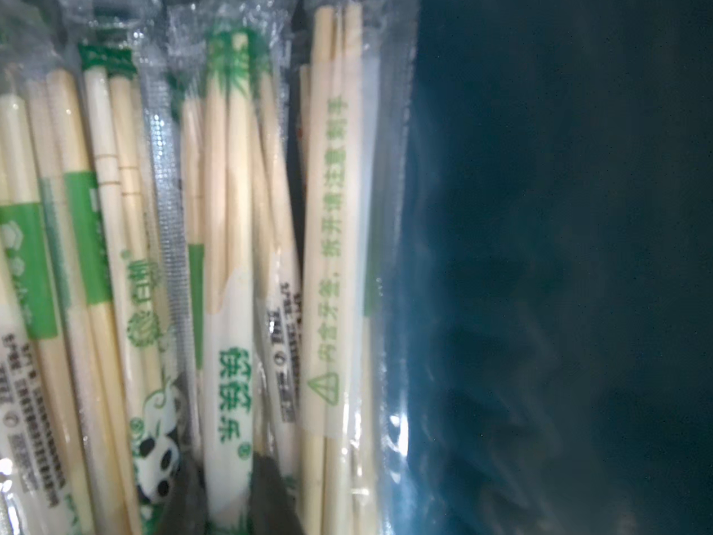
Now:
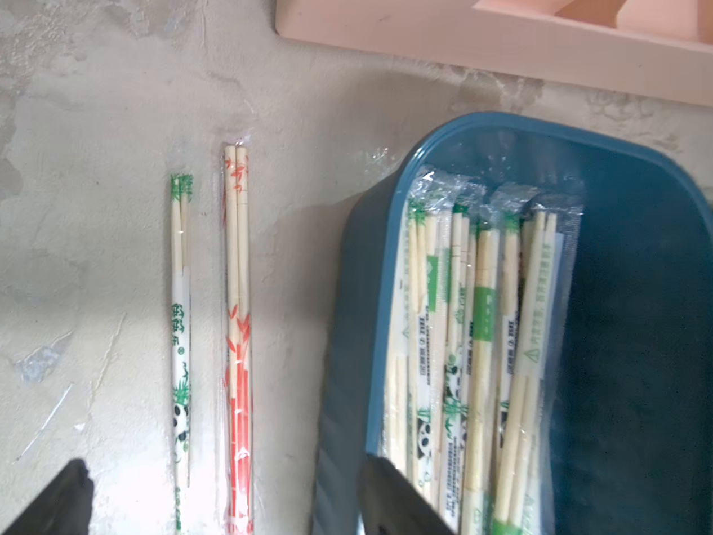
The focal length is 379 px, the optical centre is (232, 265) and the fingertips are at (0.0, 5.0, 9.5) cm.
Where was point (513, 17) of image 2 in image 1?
out of view
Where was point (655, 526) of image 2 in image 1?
out of view
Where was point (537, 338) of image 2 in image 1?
[331, 348]
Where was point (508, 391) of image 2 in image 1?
[294, 459]
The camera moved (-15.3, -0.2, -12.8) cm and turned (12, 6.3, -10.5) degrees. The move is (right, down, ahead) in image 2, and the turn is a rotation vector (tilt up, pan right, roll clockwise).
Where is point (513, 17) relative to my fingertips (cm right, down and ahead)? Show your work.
Same point in image 1: out of view, so can't triangulate
Depth ≈ 17.4 cm
Right of the camera ≈ 13.0 cm
Down from the camera ≈ -10.8 cm
Offset = (right, down, depth) - fingertips = (13.0, -10.8, 17.4) - (0.0, 5.0, 9.5) = (13.0, -15.8, 7.9) cm
Between the fingers? no
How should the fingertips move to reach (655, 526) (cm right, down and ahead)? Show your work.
Same point in image 1: out of view, so can't triangulate
Depth ≈ 17.4 cm
Right of the camera ≈ 19.6 cm
Down from the camera ≈ 11.3 cm
Offset = (right, down, depth) - fingertips = (19.6, 11.3, 17.4) - (0.0, 5.0, 9.5) = (19.6, 6.3, 7.9) cm
Between the fingers? no
